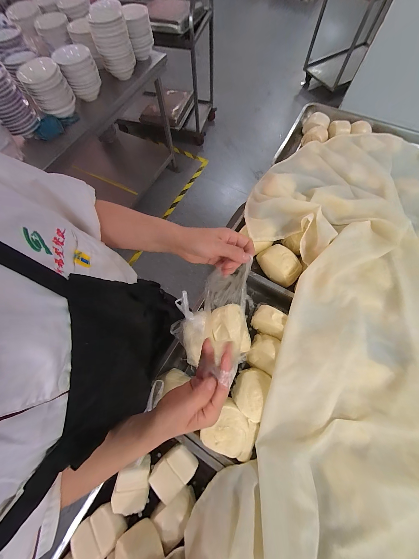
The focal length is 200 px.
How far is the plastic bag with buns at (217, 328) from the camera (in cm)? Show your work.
Edges: (232, 273), (229, 385)
Actual size ≈ 23.2 cm
Size in the image = √((232 - 229)² + (385 - 273)²) = 112 px
Distance from the camera = focal length · actual size / size in the image = 200 · 23.2 / 112 = 41.4 cm
